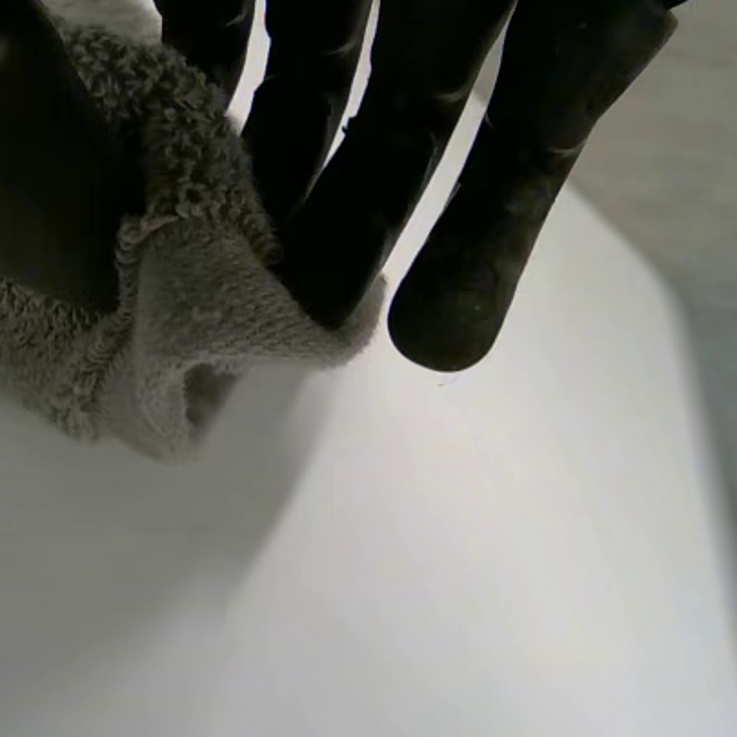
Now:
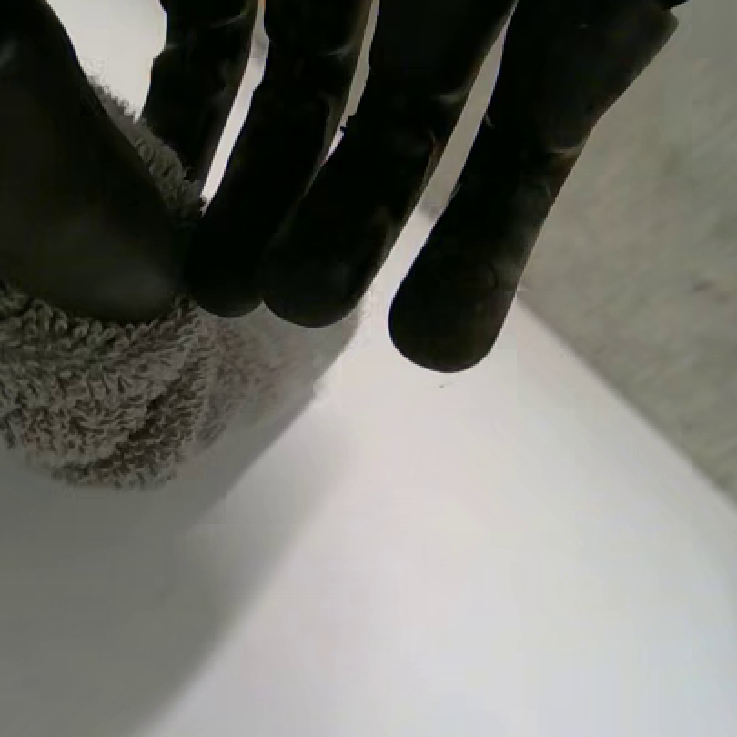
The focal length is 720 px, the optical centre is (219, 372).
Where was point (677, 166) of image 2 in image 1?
out of view
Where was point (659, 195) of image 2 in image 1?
out of view
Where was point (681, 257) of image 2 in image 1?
out of view
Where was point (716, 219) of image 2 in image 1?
out of view
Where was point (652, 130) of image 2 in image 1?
out of view
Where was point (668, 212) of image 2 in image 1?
out of view
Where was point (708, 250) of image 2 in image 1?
out of view
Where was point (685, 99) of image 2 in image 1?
out of view
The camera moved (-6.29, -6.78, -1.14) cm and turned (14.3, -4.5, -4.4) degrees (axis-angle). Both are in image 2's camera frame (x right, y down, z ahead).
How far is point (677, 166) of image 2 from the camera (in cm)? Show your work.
Same point in image 1: out of view, so can't triangulate
Depth ≈ 55.7 cm
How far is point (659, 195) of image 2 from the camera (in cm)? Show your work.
Same point in image 1: out of view, so can't triangulate
Depth ≈ 56.9 cm
